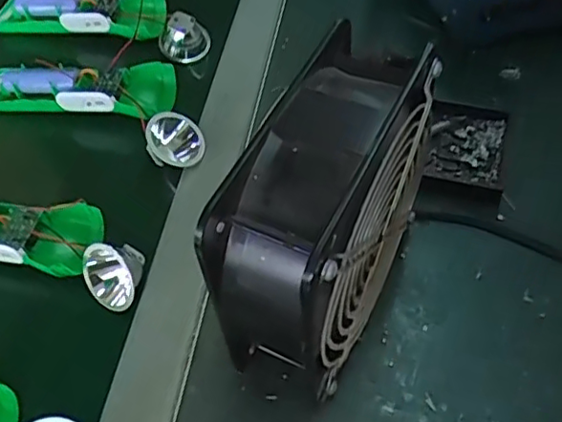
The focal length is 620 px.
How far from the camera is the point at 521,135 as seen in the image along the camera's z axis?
0.409m

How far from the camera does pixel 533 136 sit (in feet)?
1.337

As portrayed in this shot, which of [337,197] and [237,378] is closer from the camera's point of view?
[337,197]

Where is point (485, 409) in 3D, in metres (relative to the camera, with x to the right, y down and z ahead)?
(0.105, 0.103, 0.329)

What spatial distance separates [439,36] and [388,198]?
0.194m

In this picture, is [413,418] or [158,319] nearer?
[413,418]

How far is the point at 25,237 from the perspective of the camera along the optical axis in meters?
0.383

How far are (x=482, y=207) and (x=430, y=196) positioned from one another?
0.032m

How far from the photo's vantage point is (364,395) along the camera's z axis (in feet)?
1.110

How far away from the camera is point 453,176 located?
15.75 inches

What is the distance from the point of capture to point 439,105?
16.35 inches

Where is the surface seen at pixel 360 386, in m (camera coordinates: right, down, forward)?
(0.043, 0.095, 0.342)

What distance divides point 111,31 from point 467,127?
0.279 m

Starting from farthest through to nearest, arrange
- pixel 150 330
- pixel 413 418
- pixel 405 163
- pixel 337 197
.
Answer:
pixel 150 330 > pixel 413 418 > pixel 405 163 > pixel 337 197

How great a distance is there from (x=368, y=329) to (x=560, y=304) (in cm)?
10.8

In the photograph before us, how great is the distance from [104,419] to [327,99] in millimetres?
213

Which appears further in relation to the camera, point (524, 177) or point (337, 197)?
point (524, 177)

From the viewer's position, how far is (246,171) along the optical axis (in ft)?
0.832

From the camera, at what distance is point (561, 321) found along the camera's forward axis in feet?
1.148

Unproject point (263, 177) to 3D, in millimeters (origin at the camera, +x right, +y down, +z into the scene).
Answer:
(-7, -14, 253)

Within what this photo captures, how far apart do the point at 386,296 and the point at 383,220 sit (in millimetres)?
84

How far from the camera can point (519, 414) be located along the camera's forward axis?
0.326 meters

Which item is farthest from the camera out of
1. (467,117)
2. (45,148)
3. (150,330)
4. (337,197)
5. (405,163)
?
(45,148)
